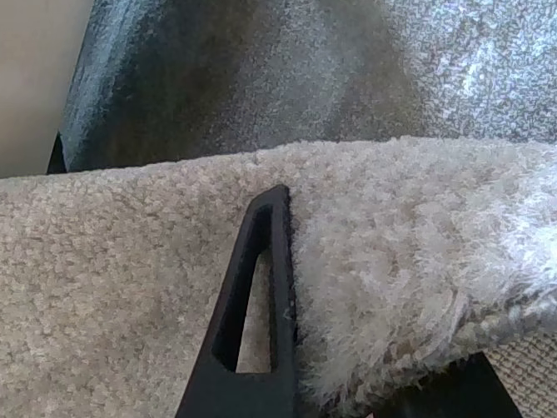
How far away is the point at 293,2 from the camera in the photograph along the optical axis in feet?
1.193

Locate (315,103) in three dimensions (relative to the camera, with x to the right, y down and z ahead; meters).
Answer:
(0.025, -0.069, 0.351)

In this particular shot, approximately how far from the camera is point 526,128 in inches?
10.68

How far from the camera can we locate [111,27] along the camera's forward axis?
1.661ft

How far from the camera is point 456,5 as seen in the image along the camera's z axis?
0.290 metres

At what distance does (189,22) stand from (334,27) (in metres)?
0.147

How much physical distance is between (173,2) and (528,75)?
0.297 meters

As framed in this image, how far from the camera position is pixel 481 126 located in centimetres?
28.3

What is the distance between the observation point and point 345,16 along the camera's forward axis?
13.23 inches

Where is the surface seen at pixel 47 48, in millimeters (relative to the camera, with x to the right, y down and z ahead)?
(-107, -75, 251)

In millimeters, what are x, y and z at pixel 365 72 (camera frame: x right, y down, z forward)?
(55, -83, 326)

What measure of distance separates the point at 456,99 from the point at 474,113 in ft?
0.043

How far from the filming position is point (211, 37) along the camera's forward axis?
41.8 centimetres

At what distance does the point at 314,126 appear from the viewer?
1.151 feet

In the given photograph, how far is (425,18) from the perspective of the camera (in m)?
0.301

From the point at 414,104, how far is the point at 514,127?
0.057 metres
